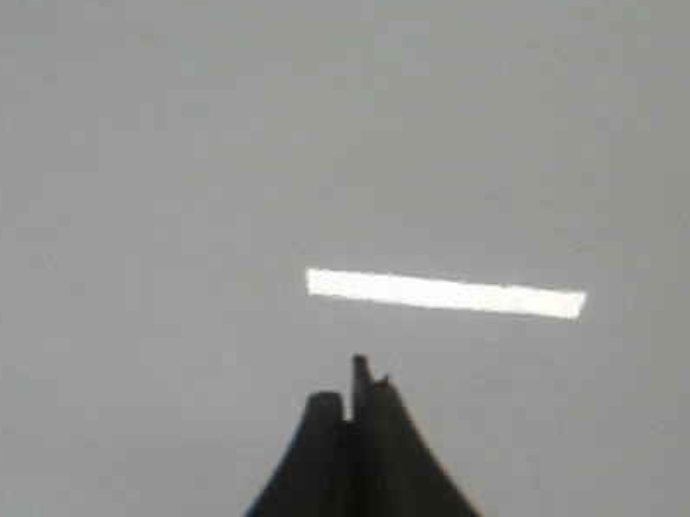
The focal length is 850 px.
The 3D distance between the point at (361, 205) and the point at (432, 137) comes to 4.5 cm.
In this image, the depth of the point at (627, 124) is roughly 37.8 cm.
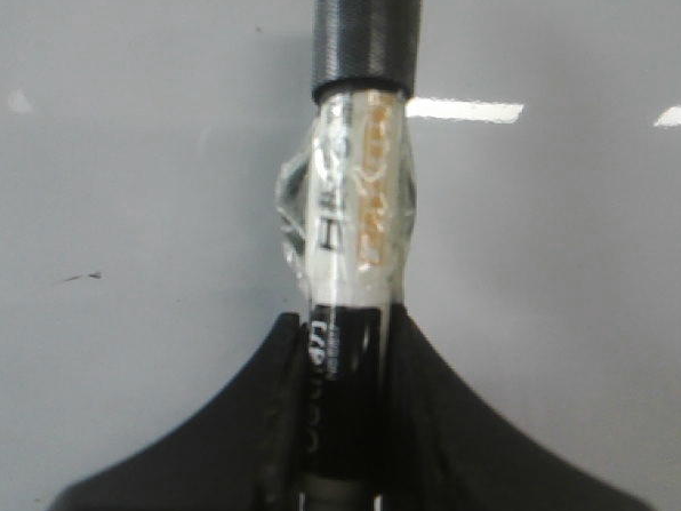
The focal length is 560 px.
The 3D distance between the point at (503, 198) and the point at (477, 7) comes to 5.0 cm.
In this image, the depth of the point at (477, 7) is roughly 14.1 cm.
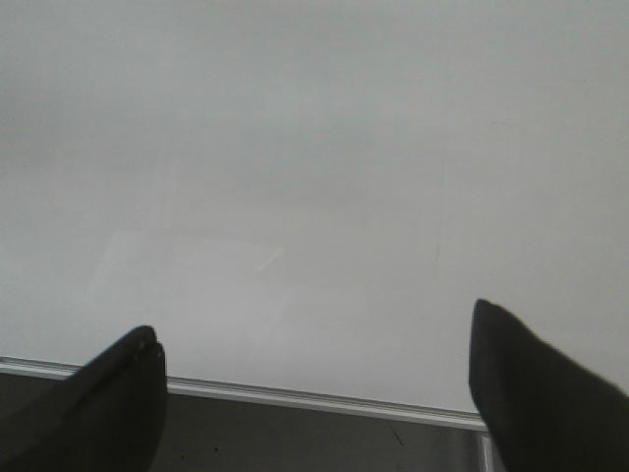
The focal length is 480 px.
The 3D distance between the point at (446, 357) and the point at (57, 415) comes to 35.5 cm.
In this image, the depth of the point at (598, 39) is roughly 27.8 cm.
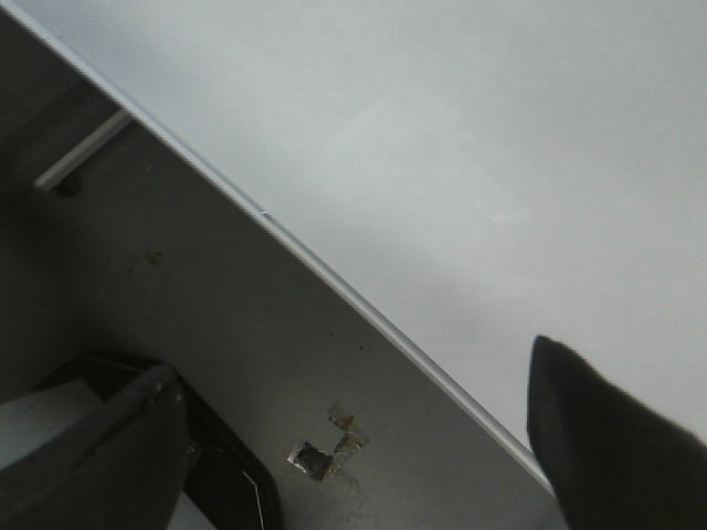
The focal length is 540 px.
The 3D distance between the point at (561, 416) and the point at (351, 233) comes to 33.5 cm.
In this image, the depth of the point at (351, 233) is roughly 42.8 cm.
